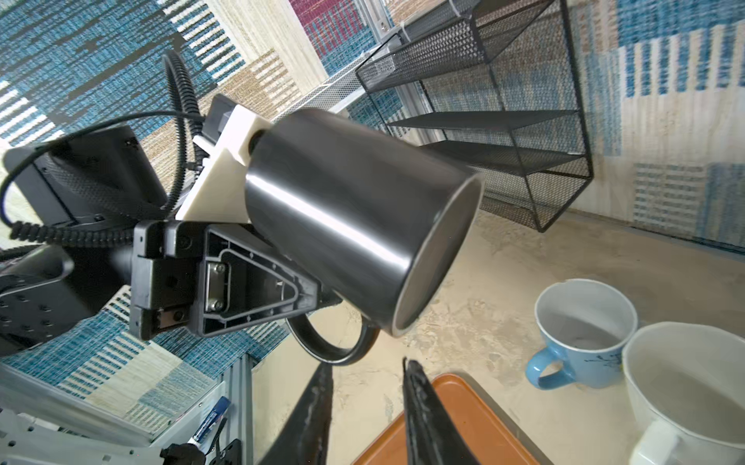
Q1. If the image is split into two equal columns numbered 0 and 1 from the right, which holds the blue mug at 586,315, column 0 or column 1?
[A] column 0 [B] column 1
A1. [A]

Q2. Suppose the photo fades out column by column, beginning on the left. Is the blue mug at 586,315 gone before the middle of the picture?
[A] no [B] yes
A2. [A]

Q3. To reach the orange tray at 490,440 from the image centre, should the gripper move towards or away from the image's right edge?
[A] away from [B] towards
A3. [B]

